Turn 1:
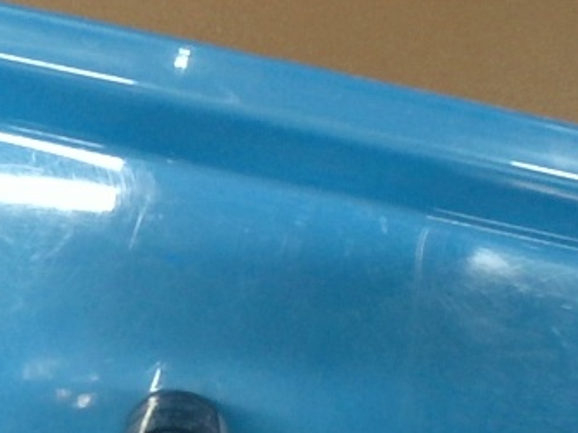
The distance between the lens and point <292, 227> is 7.3 inches.
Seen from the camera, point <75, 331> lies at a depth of 6.9 inches.
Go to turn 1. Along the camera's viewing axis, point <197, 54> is 5.9 inches out.
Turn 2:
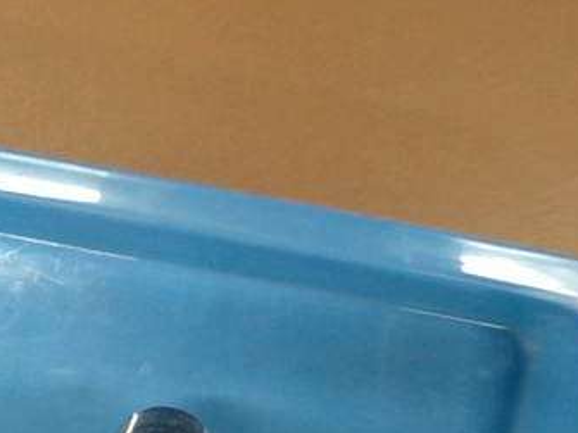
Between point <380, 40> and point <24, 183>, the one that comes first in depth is point <24, 183>.
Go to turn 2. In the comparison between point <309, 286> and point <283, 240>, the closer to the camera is point <283, 240>.
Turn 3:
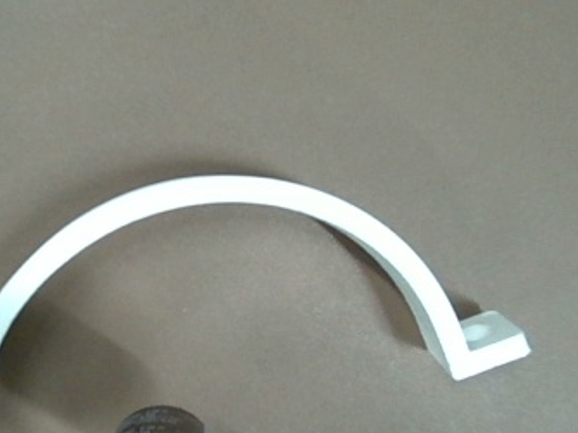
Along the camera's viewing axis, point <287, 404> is 8.5 inches out.
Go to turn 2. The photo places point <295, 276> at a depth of 8.5 inches.
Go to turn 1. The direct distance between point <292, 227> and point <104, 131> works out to 2.2 inches.
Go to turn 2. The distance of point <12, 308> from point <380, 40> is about 6.0 inches.
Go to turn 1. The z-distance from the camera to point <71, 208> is 7.0 inches.
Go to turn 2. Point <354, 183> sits 9.2 inches from the camera.
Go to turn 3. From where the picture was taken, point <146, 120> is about 7.8 inches away.
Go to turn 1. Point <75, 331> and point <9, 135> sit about 2.2 inches from each other.
